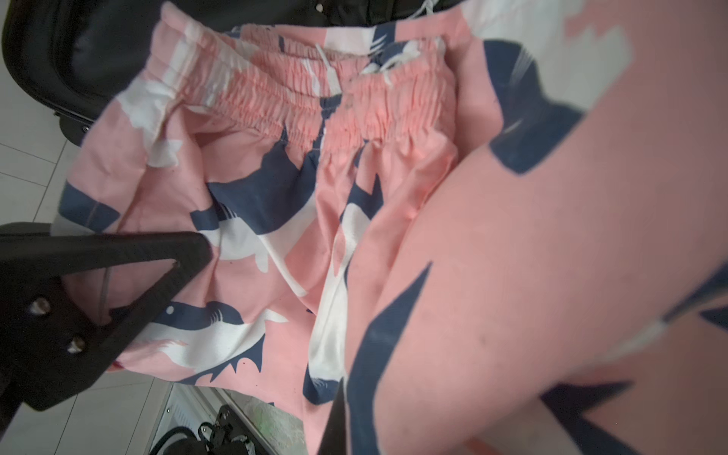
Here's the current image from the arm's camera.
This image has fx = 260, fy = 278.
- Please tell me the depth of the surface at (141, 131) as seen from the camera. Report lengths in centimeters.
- 10.4 centimeters
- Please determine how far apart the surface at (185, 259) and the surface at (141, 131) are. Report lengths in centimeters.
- 5.4 centimeters
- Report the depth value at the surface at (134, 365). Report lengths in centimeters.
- 14.5 centimeters
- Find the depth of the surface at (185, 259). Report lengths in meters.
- 0.124 meters
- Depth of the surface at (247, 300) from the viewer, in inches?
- 5.7 inches
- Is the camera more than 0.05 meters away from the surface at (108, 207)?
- yes
